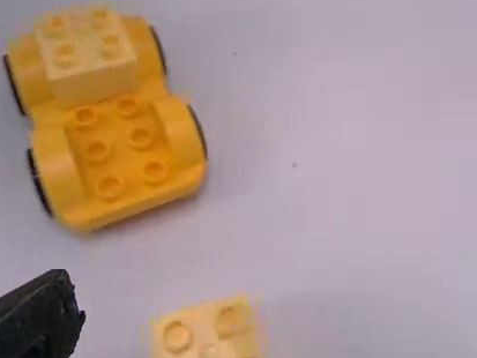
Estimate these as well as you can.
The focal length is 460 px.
**Measuring sideways from the yellow brick seen at x=90, y=58, which edge of the frame, right or left, could a ruler reach only in the longest distance?**
right

**Sorting by position in the frame with the highest in the image listed first, which of the block seen at x=206, y=345 or the yellow brick seen at x=90, y=58 comes first?**
the yellow brick

**If a tool must reach the yellow brick seen at x=90, y=58 from the side not facing the block seen at x=206, y=345, is that left or right, from the camera's view?**
left

